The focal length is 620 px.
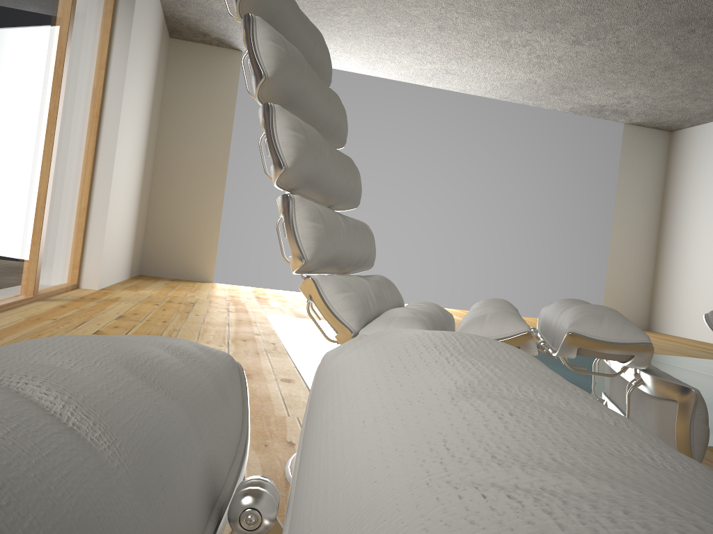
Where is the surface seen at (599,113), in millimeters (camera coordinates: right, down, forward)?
(2819, -1564, 7151)

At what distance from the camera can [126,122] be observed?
14.7 ft

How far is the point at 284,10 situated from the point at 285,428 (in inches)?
37.0

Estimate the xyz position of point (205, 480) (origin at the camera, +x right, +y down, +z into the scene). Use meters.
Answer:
(-0.06, 0.10, 0.25)

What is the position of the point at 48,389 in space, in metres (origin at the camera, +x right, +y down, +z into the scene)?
(-0.10, 0.04, 0.19)

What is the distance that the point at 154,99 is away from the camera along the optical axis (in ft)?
19.1

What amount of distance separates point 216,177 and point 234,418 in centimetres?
631

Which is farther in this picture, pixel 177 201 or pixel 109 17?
pixel 177 201

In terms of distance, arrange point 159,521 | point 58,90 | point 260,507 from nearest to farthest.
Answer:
point 159,521 → point 260,507 → point 58,90

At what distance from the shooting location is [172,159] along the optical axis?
249 inches

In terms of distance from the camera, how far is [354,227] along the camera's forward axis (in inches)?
50.8

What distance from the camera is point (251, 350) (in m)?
2.53

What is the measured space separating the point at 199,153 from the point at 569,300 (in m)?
5.63

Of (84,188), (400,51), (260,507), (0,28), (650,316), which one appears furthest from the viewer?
(650,316)

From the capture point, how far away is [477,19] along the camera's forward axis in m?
4.93

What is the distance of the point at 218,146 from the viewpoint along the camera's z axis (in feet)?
21.1

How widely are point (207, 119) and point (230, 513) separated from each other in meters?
6.50

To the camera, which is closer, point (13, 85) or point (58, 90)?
point (13, 85)

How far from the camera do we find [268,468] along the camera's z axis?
1.19 meters

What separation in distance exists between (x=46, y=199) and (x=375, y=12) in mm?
3051

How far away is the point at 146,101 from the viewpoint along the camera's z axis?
532cm

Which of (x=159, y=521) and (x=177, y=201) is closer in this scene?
(x=159, y=521)

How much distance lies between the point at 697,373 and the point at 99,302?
3.52m
